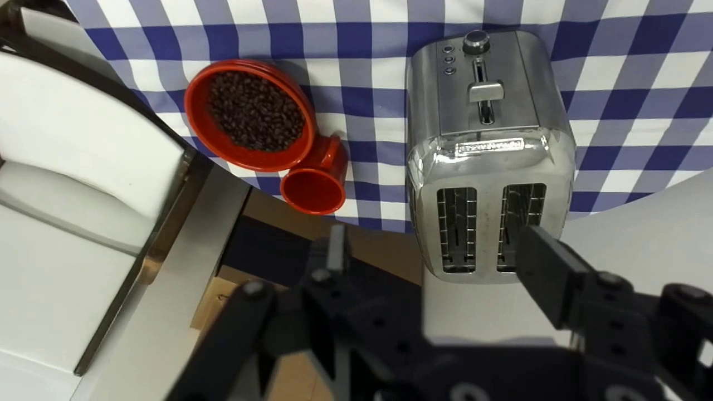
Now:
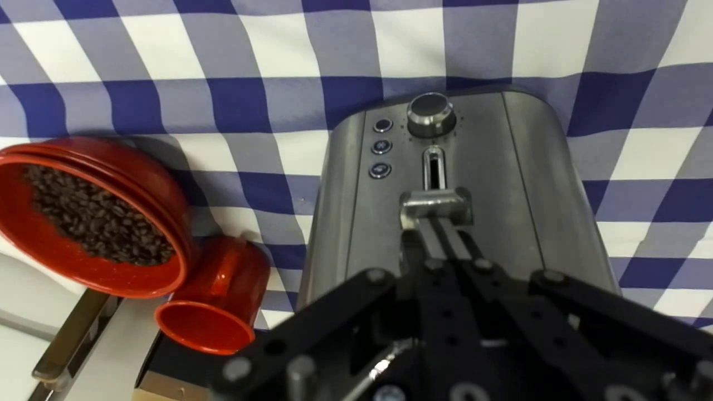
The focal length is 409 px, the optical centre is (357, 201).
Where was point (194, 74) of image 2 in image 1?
[329, 19]
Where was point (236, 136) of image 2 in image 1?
[347, 61]
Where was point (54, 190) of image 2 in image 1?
[224, 96]
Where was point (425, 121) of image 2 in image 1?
[474, 45]
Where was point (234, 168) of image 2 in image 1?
[339, 84]
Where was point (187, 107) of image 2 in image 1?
[320, 40]
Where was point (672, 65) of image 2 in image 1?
[609, 18]
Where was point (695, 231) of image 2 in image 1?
[626, 126]
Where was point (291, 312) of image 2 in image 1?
[354, 199]
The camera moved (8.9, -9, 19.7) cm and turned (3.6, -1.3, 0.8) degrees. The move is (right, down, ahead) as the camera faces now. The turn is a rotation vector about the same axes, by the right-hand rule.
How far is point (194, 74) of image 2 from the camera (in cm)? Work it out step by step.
Same point in image 1: (329, 19)
Lens distortion: small
With the camera's turn undone = (329, 19) rotated by (-3.6, 1.3, -0.8) degrees = (337, 50)
Disparity in x = 337 - 194 = 143 px
Pixels from centre = 337 - 357 = -20 px
Depth = (focal length × move right - pixels from centre × move ahead) / disparity = (409 × 8.9 - (-20) × 19.7) / 143 = (3640.1 - (-394)) / 143 = 4034.1 / 143 = 28.2 cm
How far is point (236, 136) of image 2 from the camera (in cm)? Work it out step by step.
Same point in image 1: (347, 61)
Lens distortion: small
With the camera's turn undone = (347, 61) rotated by (-3.6, 1.3, -0.8) degrees = (355, 89)
Disparity in x = 355 - 236 = 119 px
Pixels from centre = 355 - 357 = -2 px
Depth = (focal length × move right - pixels from centre × move ahead) / disparity = (409 × 8.9 - (-2) × 19.7) / 119 = (3640.1 - (-39.4)) / 119 = 3679.5 / 119 = 30.9 cm
